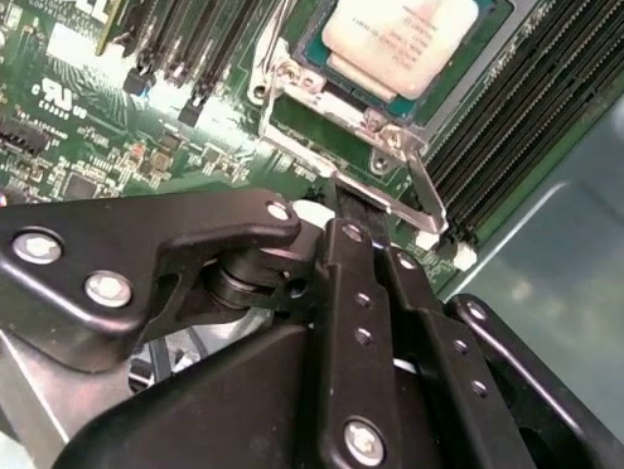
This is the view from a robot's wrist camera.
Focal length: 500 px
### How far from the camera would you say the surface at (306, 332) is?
Close to 8.8 cm.

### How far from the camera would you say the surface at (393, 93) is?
Close to 18.3 cm.

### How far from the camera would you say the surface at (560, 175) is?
Close to 20.4 cm.

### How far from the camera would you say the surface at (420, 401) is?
Close to 8.6 cm.

